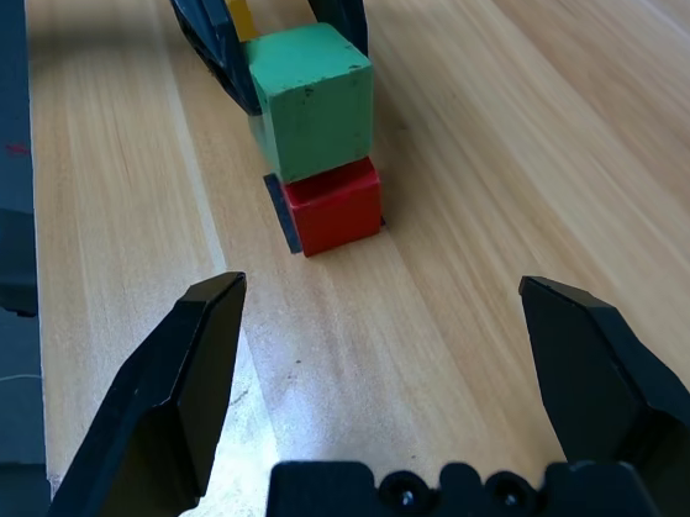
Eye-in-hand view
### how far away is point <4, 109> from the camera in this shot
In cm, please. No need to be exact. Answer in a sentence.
Looking through the camera, point <4, 109> is about 152 cm away.

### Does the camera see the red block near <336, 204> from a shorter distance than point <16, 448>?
yes

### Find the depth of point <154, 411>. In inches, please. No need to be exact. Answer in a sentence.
The z-distance from the camera to point <154, 411> is 3 in.

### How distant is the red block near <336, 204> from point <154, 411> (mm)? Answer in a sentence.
The Euclidean distance from point <154, 411> to the red block near <336, 204> measures 146 mm.

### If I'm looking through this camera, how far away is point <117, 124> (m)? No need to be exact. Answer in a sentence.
Looking through the camera, point <117, 124> is about 0.29 m away.

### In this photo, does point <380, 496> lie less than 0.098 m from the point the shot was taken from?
yes

